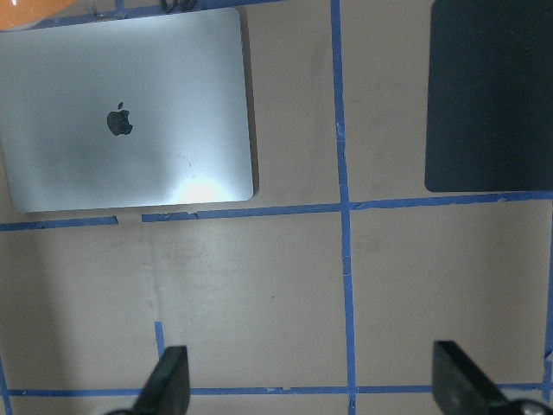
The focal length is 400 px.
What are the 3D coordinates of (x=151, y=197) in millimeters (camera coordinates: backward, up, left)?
(-488, 12, 154)

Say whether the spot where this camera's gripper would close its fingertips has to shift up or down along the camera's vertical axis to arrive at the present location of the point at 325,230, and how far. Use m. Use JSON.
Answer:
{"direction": "up", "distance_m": 0.030}

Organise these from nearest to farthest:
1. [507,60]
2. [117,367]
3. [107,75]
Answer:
1. [507,60]
2. [107,75]
3. [117,367]

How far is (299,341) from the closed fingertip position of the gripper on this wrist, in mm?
371

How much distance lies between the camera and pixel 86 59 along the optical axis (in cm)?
46.5

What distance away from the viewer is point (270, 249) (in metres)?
0.494

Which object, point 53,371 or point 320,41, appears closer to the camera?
point 320,41

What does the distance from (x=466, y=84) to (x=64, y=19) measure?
462 mm

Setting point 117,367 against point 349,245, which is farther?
point 117,367

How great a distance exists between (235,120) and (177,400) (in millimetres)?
371

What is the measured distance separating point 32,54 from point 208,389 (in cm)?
47.2

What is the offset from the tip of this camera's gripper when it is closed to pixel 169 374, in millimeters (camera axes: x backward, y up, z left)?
(37, 6, 45)

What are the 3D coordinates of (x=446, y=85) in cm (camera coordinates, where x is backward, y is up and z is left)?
(-44.0, 13.4, -18.4)

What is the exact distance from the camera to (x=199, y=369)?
1.750 ft

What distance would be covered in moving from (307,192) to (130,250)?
0.774 ft

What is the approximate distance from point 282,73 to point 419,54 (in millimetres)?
151

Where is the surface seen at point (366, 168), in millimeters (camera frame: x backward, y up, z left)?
(-465, 46, -102)

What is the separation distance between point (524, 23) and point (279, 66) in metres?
0.263

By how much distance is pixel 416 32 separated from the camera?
1.423 feet

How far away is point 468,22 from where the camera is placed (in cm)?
42.6

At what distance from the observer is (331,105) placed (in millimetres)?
456

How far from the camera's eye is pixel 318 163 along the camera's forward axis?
18.49 inches

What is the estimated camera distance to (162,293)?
51.9 centimetres

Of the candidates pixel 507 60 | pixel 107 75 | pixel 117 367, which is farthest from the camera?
pixel 117 367

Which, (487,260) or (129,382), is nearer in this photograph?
(487,260)

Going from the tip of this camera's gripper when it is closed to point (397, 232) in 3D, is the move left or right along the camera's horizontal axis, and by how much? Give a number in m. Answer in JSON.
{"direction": "right", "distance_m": 0.130}

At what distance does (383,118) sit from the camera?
45.4cm
